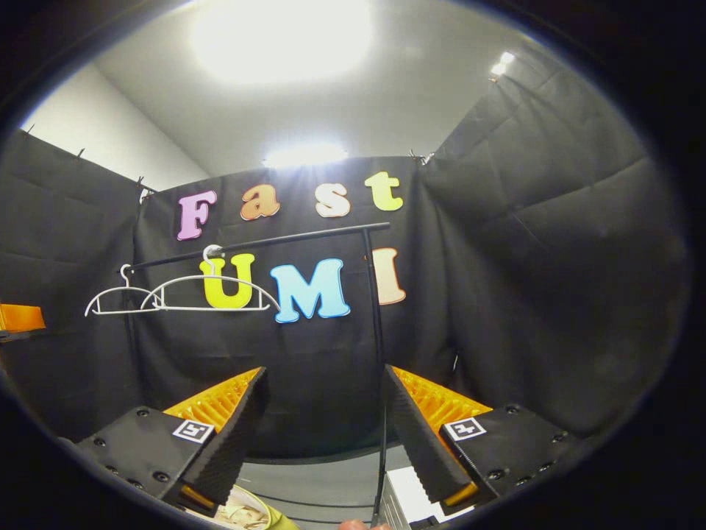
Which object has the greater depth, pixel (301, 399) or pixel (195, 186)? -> Probably pixel (195, 186).
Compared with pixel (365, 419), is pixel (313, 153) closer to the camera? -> No.
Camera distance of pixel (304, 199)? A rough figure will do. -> I'd estimate 1189 millimetres.
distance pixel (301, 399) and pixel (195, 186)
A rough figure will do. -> The distance is about 1485 millimetres.
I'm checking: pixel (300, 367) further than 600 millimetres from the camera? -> Yes.
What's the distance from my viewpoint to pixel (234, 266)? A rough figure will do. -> Approximately 1043 millimetres.
